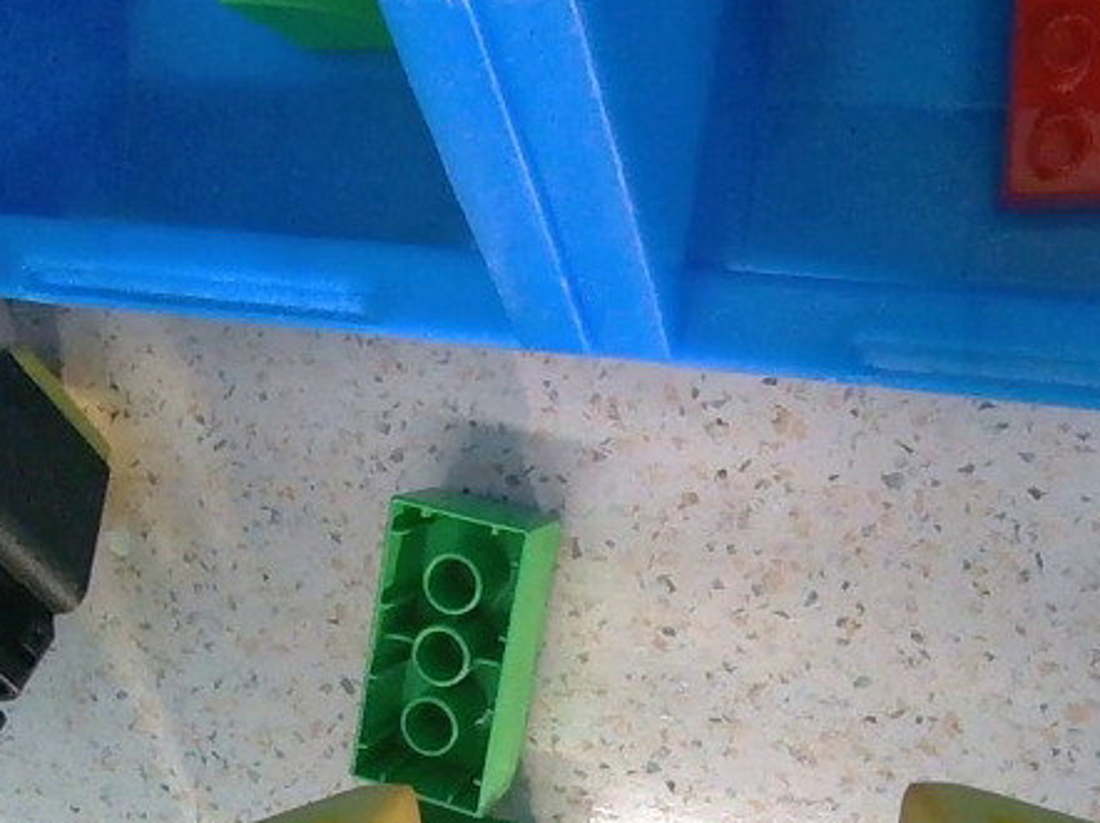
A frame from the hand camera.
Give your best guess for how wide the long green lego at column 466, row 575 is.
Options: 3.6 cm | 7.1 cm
3.6 cm
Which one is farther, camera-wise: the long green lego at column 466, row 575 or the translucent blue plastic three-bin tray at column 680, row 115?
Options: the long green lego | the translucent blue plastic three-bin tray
the long green lego
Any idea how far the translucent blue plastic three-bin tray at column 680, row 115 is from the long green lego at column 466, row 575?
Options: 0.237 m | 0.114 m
0.114 m
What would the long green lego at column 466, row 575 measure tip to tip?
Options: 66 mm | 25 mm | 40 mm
66 mm
